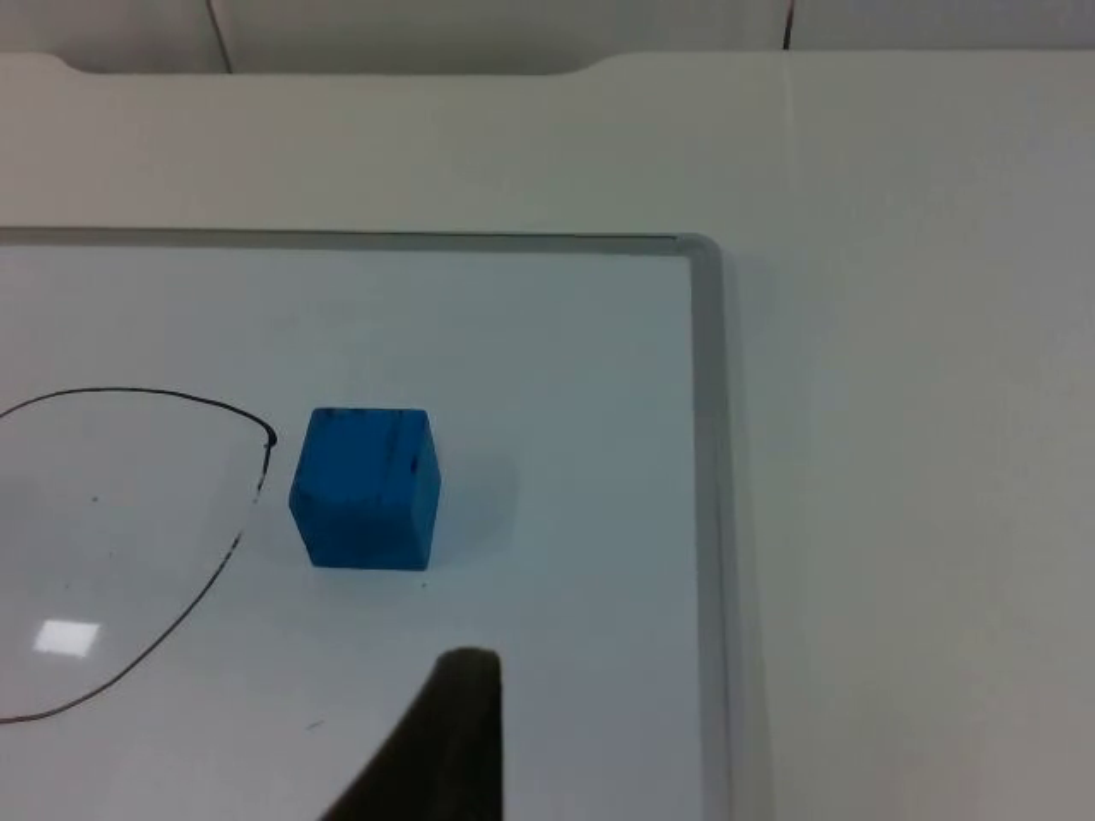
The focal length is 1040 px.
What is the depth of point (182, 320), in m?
0.557
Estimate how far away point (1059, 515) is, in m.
0.453
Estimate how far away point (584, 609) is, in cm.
43.1
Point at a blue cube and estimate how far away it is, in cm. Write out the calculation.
Pixel: (365, 488)
Edges: (363, 568), (367, 409)
Apparent span = sqrt((367 - 363)^2 + (568 - 409)^2) = 159 px
True span: about 6.8 cm
Distance = focal length * true span / apparent span = 1040 * 6.8 / 159 = 44.5 cm
